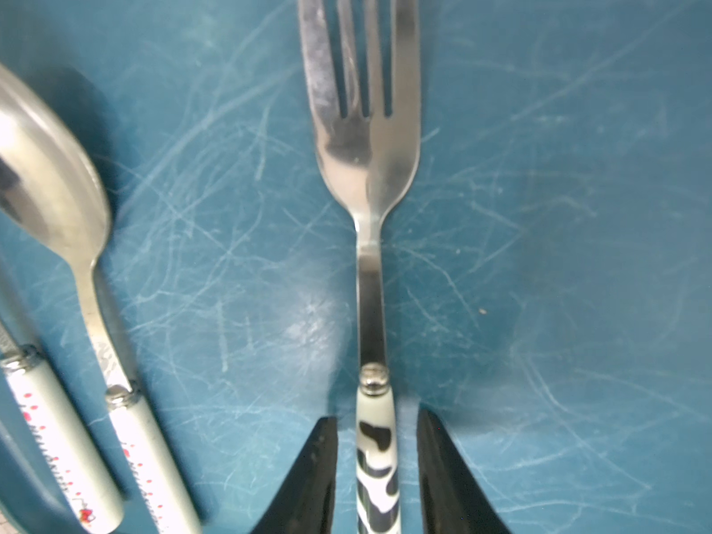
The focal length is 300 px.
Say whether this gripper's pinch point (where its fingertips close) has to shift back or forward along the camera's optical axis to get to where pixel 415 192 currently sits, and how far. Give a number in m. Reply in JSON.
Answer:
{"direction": "back", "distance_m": 0.020}

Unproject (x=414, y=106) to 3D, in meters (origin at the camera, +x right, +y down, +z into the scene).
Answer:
(0.014, -0.035, 0.068)

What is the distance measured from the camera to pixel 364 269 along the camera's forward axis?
8.3 cm

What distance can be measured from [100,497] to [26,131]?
13.9 cm

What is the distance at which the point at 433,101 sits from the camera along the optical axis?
68 mm

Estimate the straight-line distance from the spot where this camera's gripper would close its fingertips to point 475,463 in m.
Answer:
0.040

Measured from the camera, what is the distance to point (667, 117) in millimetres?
62

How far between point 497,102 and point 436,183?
21mm

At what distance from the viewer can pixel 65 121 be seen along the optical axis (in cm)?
8.4

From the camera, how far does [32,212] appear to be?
3.57 inches

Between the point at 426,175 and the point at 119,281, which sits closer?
the point at 426,175

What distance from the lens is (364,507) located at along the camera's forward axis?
0.320 feet

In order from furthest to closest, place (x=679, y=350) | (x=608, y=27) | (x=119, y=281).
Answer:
(x=119, y=281), (x=679, y=350), (x=608, y=27)

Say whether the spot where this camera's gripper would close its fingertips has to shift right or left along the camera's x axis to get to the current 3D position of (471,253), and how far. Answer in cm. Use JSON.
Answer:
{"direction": "right", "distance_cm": 2.5}

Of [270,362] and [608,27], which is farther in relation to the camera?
[270,362]

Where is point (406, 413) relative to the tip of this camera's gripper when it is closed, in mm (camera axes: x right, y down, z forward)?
(11, -3, 5)

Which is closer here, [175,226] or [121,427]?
[175,226]

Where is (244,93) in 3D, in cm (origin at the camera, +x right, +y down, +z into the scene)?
(-2.7, -4.0, 7.4)

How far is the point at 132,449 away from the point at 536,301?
0.489 ft

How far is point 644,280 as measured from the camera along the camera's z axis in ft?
0.243

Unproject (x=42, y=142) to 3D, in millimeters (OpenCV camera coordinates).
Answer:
(-79, -29, 80)

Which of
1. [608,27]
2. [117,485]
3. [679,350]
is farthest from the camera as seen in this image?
[117,485]

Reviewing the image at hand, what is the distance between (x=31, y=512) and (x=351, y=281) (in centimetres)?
19.6

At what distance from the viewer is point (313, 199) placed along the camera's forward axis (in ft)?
0.265

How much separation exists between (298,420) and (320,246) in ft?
0.207

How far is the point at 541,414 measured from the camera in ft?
0.305

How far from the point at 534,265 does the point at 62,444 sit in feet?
0.598
